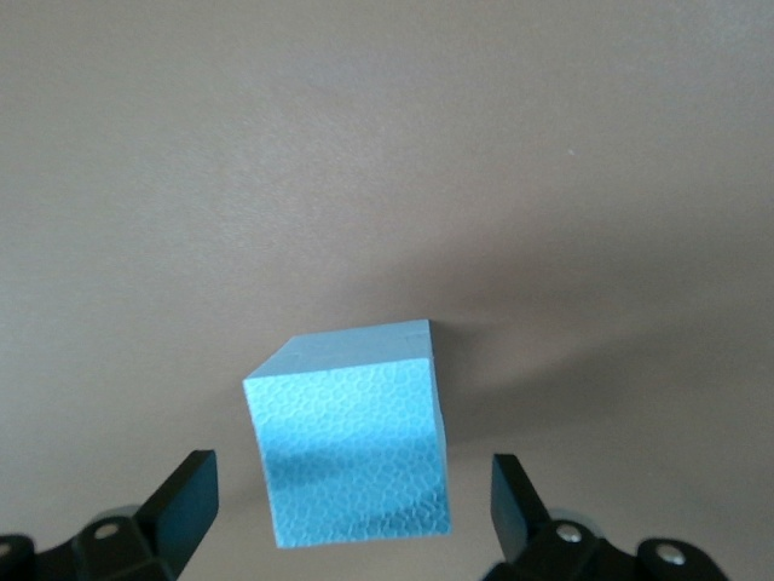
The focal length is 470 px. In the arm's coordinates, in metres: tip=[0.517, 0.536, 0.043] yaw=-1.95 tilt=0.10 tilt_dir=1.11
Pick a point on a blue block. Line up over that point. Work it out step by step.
Blue block: at (352, 442)
Going straight down, the gripper lands at: (359, 462)
Gap right in the picture ≈ 0.002 m
Gap up in the picture ≈ 0.018 m
Picture right, in the arm's axes = (cos(yaw), sin(yaw)) = (cos(-1.95), sin(-1.95)) = (-0.370, -0.929)
Picture up, in the arm's axes = (-sin(yaw), cos(yaw)) = (0.929, -0.370)
Move = gap right * picture right + gap up * picture up = 0.002 * (-0.370, -0.929) + 0.018 * (0.929, -0.370) = (0.016, -0.009) m
Target = tip + move = (0.517, 0.536) + (0.016, -0.009) = (0.533, 0.527) m
Length of the move = sqrt(0.016^2 + (-0.009)^2) = 0.018 m
Lined up before the move (within 0.02 m)? 0.018 < 0.02, so yes
